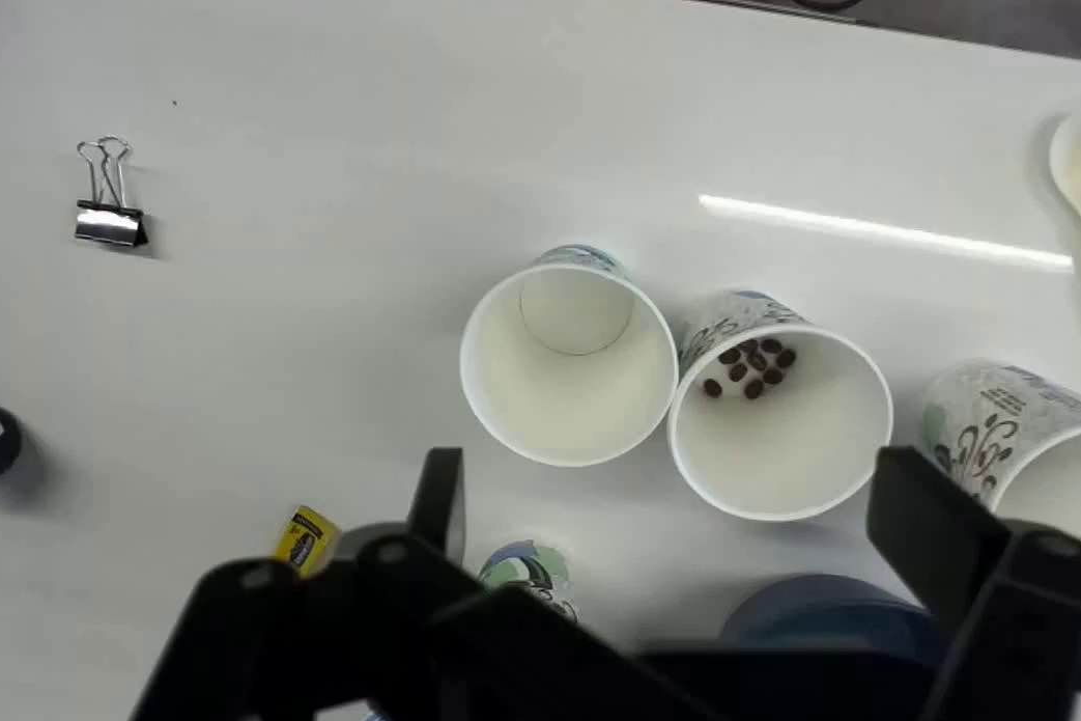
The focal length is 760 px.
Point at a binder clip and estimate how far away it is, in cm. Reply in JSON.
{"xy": [107, 219], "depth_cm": 40.5}
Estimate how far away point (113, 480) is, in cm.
48.3
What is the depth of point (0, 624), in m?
0.54
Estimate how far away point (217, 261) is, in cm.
42.1
